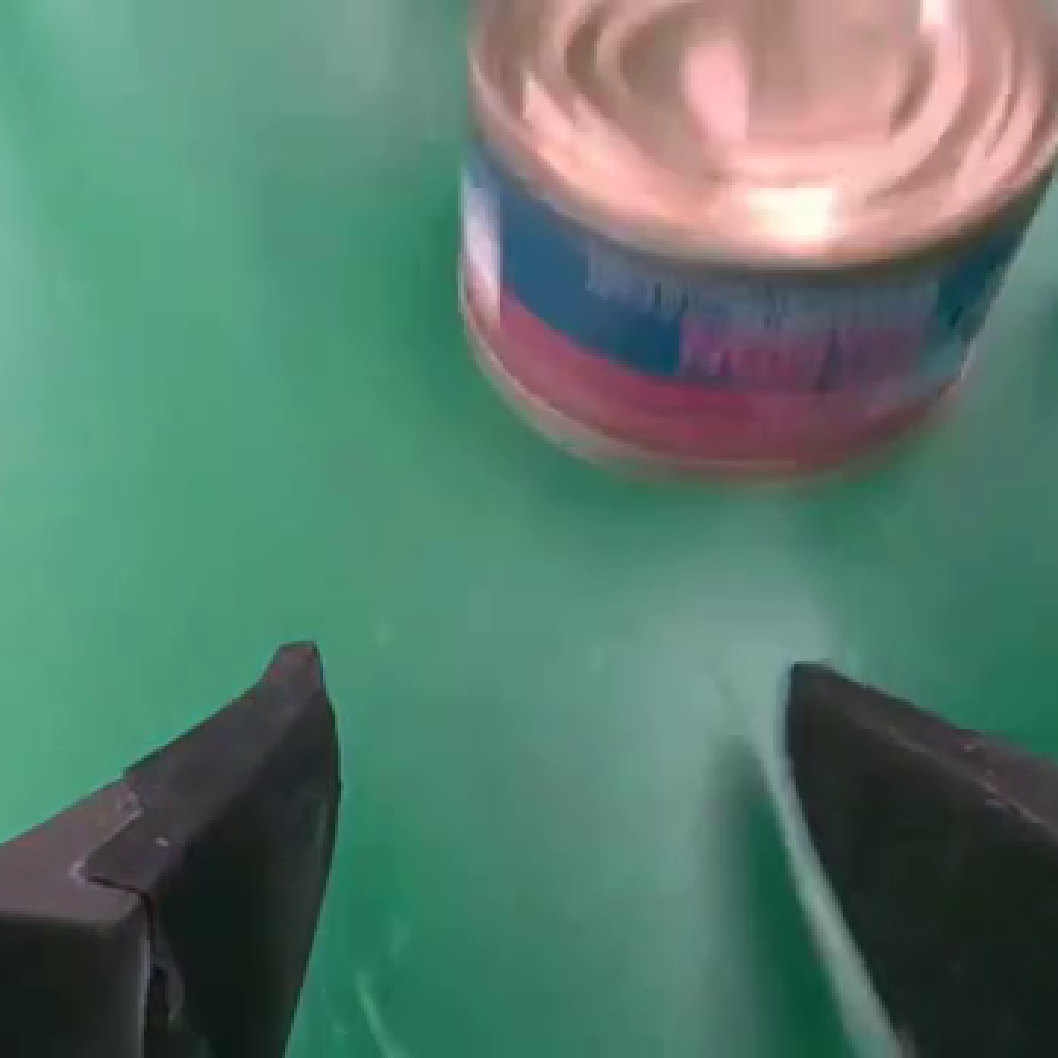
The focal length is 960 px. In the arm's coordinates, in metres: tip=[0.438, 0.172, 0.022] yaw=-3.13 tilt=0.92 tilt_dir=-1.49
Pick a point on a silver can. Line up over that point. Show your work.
Silver can: pixel (756, 174)
Going straight down, the gripper lands at: (571, 745)
Offset right in the picture ≈ 0.026 m
Offset up in the picture ≈ 0.055 m
Picture right, in the arm's axes = (cos(yaw), sin(yaw)) = (cos(-3.13), sin(-3.13)) = (-1.000, -0.012)
Picture up, in the arm's axes = (-sin(yaw), cos(yaw)) = (0.012, -1.000)
Move = offset right × picture right + offset up × picture up = 0.026 × (-1.000, -0.012) + 0.055 × (0.012, -1.000) = (-0.025, -0.055) m
Target = tip + move = (0.438, 0.172) + (-0.025, -0.055) = (0.413, 0.117) m
Length of the move = √((-0.025)² + (-0.055)²) = 0.060 m
Lined up before moving (within 0.02 m)? 0.060 ≥ 0.02, so no
